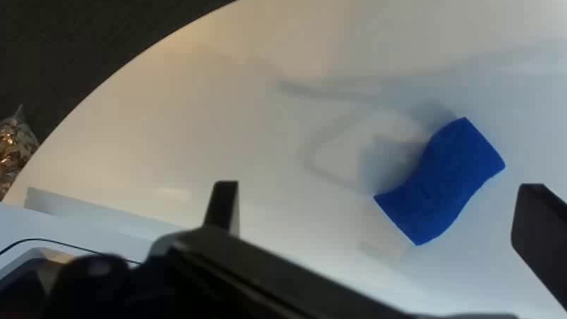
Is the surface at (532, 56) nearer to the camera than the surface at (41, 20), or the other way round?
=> The surface at (532, 56)
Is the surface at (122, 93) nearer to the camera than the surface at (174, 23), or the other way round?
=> The surface at (122, 93)
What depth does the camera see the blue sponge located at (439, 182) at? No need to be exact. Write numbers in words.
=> Four hundred seventy-two millimetres
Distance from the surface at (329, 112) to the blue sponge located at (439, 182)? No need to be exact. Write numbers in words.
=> One hundred eighteen millimetres
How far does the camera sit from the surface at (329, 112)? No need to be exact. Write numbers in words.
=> Four hundred sixty-nine millimetres
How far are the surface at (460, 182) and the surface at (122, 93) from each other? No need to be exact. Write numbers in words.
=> Three hundred sixteen millimetres
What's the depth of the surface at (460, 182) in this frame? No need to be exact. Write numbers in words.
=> Four hundred seventy-one millimetres
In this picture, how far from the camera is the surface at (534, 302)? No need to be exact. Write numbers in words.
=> Five hundred twenty-nine millimetres
